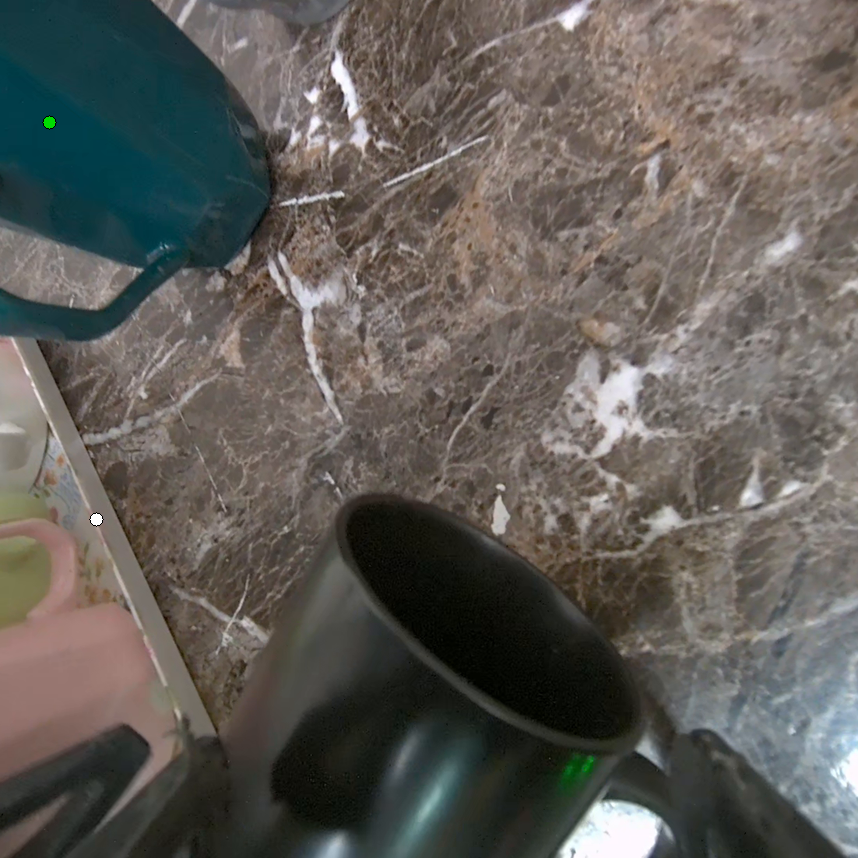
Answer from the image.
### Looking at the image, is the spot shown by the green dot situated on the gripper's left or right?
The answer is left.

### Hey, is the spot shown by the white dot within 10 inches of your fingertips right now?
Yes.

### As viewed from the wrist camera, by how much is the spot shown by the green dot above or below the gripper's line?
Moving 4.0 inches up aligns it.

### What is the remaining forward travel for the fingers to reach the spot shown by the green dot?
Roughly 3.5 inches ahead of the tips.

